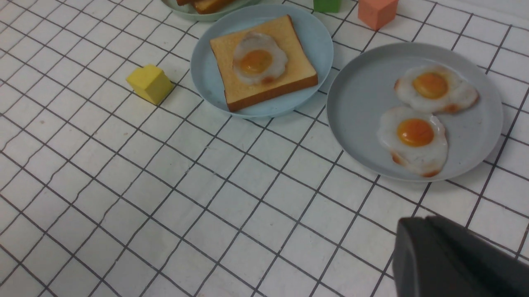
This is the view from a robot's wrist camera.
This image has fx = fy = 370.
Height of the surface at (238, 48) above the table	22 millimeters
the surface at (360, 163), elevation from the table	16 millimeters
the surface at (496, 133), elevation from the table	16 millimeters
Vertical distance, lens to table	386 millimeters
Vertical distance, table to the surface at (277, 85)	20 millimeters
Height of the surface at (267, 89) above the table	20 millimeters
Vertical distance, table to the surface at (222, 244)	0 millimeters
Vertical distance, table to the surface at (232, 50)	19 millimeters
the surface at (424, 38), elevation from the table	0 millimeters
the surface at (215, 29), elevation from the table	16 millimeters
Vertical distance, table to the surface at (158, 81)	28 millimeters
